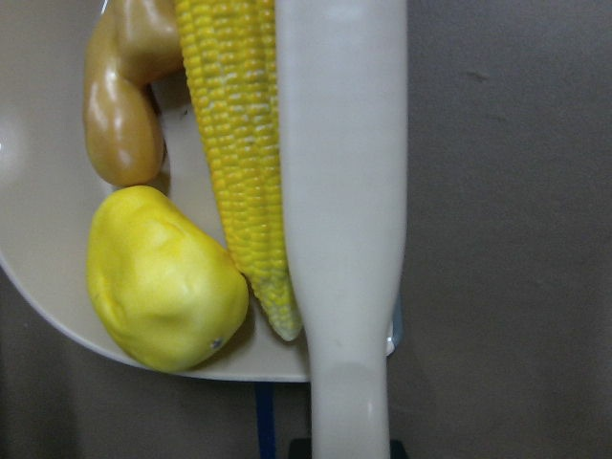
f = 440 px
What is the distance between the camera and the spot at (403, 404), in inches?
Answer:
Roughly 8.5 inches.
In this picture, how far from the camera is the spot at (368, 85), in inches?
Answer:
Roughly 4.2 inches.
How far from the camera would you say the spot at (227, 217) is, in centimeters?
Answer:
Roughly 17.0 centimeters.
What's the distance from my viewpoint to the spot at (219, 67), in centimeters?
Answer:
Roughly 15.7 centimeters.
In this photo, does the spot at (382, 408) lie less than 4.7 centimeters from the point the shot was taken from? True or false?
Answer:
False.
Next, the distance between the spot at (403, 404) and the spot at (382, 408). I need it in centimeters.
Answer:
Roughly 11.1 centimeters.
